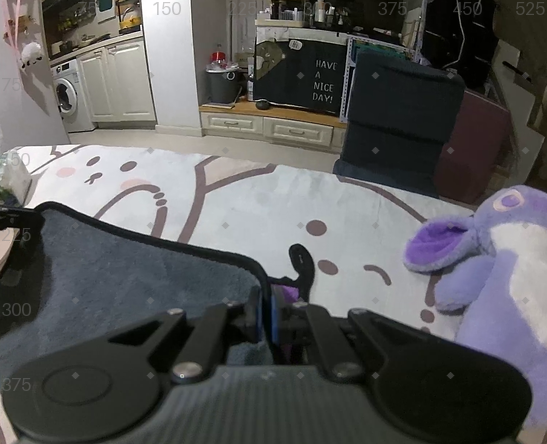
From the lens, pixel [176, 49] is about 1546 mm away.
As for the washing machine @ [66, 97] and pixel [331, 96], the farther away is the washing machine @ [66, 97].
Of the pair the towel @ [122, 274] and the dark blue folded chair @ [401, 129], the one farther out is the dark blue folded chair.
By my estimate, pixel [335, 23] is 1307 mm from the camera.
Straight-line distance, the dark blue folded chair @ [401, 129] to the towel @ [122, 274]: 897 mm.
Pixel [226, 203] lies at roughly 273 mm from the camera.
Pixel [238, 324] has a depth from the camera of 90 mm.
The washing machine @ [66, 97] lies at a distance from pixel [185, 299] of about 3032 mm.
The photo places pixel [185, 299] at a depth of 168 mm.
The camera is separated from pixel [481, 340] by 122 mm.
